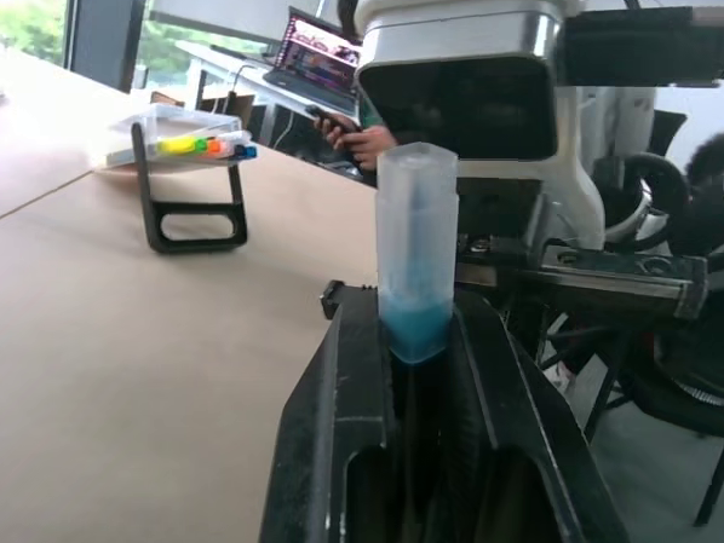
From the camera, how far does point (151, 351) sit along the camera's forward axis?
0.801 feet

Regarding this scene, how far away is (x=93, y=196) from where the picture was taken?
35.8cm

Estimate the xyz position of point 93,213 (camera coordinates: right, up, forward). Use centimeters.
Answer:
(-19.3, 4.2, 33.9)

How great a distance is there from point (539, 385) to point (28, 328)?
0.24 meters

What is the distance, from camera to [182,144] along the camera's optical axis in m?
0.33

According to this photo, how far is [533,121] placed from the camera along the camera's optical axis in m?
0.10

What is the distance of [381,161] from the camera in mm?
71

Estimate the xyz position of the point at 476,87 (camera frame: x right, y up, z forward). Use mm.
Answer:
(23, 37, 95)

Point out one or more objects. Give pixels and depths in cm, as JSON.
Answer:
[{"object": "blue-capped pen", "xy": [414, 254], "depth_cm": 7.0}]

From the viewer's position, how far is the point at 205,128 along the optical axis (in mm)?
353

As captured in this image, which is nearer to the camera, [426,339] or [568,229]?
[426,339]

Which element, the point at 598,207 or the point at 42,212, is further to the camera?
the point at 42,212

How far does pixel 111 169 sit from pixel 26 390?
0.817 ft

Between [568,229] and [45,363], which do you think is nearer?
[568,229]

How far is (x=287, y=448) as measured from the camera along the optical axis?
6.1 centimetres

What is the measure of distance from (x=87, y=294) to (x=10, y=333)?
0.05 meters

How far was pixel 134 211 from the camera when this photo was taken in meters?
0.36
